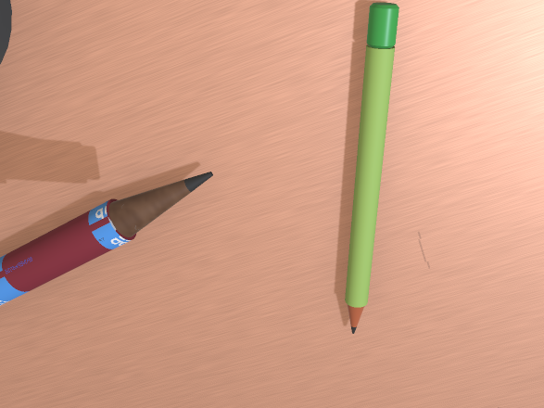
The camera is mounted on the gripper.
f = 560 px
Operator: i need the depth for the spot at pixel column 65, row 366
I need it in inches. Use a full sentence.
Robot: From where the picture was taken, the spot at pixel column 65, row 366 is about 10.9 in away.
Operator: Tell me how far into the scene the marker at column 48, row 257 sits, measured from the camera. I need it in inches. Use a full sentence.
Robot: From where the picture was taken, the marker at column 48, row 257 is about 8.9 in away.
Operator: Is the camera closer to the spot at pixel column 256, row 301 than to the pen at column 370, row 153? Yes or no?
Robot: no
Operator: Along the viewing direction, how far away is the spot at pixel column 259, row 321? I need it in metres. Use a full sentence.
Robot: The spot at pixel column 259, row 321 has a depth from the camera of 0.258 m.
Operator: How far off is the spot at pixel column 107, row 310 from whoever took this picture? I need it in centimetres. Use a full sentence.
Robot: The spot at pixel column 107, row 310 lies at roughly 26.0 cm from the camera.
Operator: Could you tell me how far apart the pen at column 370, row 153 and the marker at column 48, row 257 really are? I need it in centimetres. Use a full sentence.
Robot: The Euclidean distance from the pen at column 370, row 153 to the marker at column 48, row 257 measures 13.4 cm.
